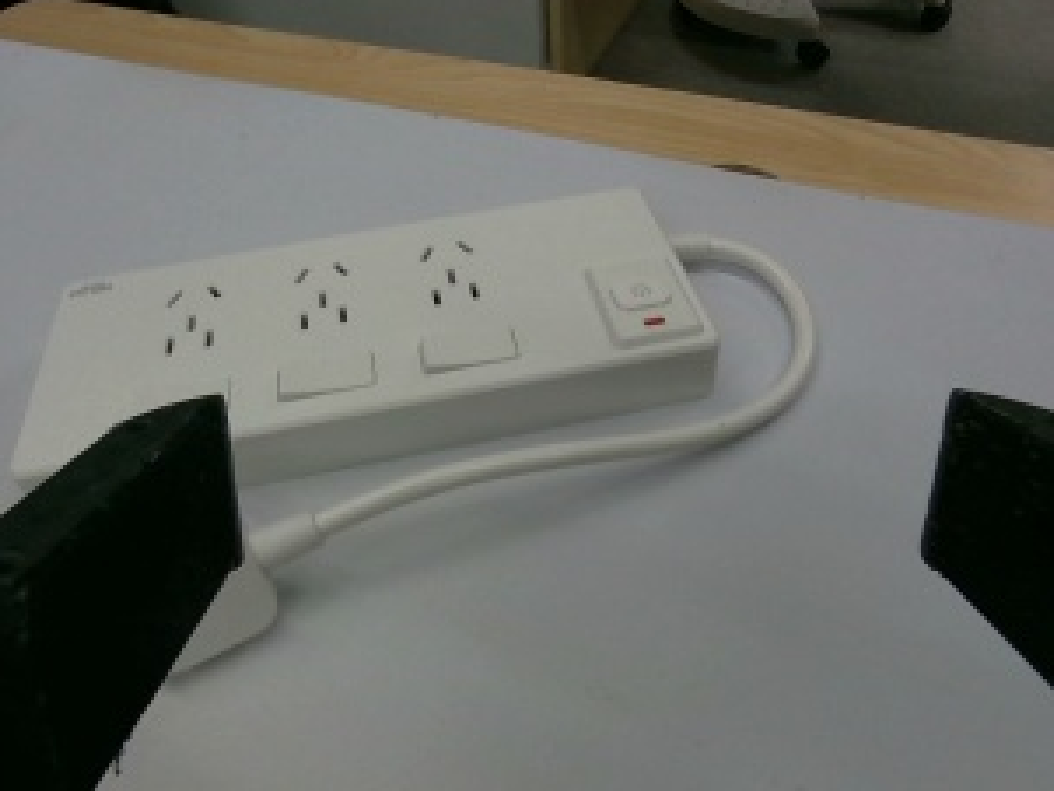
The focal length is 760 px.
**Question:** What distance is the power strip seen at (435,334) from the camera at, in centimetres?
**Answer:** About 23.9 cm

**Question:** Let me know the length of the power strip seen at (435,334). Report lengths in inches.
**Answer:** About 8.2 in

